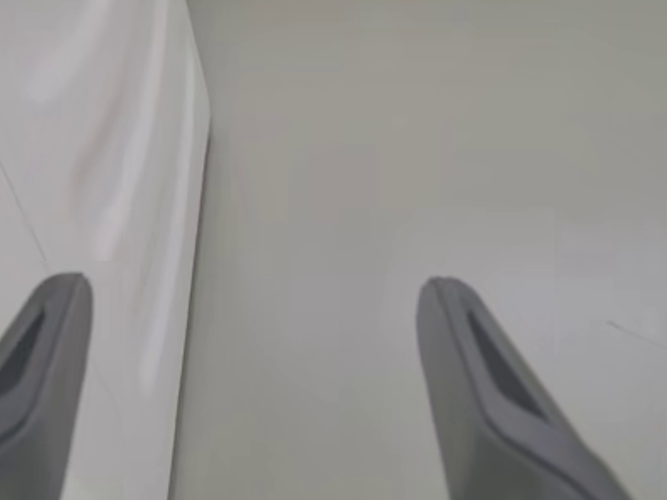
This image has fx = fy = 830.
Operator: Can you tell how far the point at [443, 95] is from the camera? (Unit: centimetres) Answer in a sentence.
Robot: The point at [443, 95] has a depth from the camera of 74 centimetres.
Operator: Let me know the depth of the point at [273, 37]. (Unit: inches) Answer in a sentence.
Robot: The range from the camera to the point at [273, 37] is 33 inches.
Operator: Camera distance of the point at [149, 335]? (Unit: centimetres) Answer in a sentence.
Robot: Measured from the camera, the point at [149, 335] is 46 centimetres away.
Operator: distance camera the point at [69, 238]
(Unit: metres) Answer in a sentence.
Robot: The distance between the lens and the point at [69, 238] is 0.34 metres.
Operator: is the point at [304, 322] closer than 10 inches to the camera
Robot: no
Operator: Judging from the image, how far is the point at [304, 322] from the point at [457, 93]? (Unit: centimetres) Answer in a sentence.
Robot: The straight-line distance between the point at [304, 322] and the point at [457, 93] is 28 centimetres.
